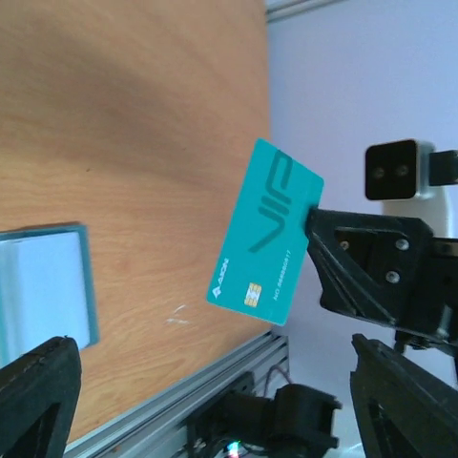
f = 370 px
Operator: how far is the teal card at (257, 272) away from the gripper tips
Robot: Roughly 3.8 inches.
